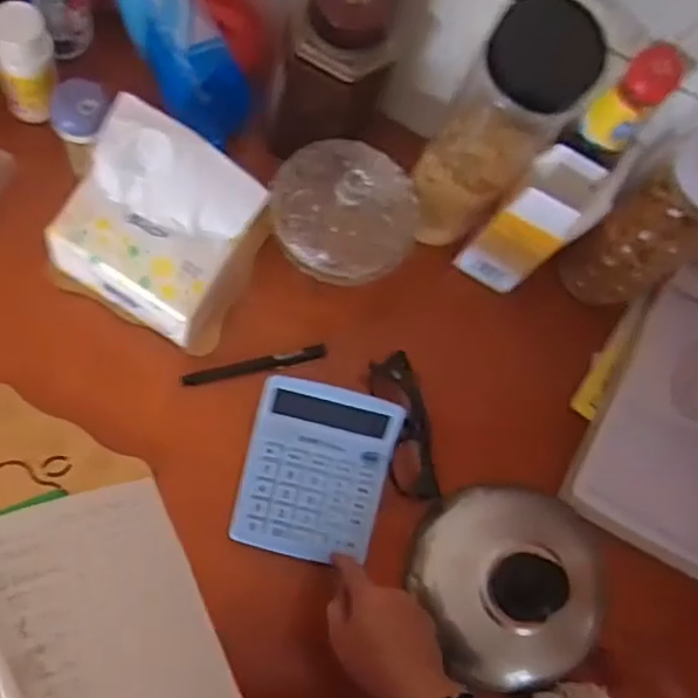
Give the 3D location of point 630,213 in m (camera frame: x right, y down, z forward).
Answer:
(0.230, -0.103, 0.689)

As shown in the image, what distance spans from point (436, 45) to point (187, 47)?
0.679 feet

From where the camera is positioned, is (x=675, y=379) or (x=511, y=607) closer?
(x=511, y=607)

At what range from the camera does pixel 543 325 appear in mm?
725

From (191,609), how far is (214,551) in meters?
0.214

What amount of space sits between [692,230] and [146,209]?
17.45 inches

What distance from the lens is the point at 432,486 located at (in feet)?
2.021

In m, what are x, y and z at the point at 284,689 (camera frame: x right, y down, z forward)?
(-0.058, 0.324, 0.610)

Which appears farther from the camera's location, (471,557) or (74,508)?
(471,557)

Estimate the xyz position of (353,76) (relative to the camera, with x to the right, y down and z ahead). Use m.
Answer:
(-0.004, -0.203, 0.608)

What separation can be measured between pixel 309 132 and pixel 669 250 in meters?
0.325

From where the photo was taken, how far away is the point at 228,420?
2.092ft

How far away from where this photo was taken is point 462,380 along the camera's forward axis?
735 mm

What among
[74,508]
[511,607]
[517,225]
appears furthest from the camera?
[517,225]

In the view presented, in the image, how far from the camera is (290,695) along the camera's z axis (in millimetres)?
608

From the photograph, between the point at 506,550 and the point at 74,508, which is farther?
the point at 506,550

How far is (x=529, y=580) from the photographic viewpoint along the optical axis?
0.592 meters

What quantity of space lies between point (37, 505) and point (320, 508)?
265 millimetres

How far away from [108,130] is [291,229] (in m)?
0.170

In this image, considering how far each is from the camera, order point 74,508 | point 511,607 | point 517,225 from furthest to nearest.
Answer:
point 517,225 > point 511,607 > point 74,508

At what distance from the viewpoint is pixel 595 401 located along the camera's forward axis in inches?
28.18

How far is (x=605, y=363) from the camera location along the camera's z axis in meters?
0.733

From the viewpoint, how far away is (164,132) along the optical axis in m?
0.535
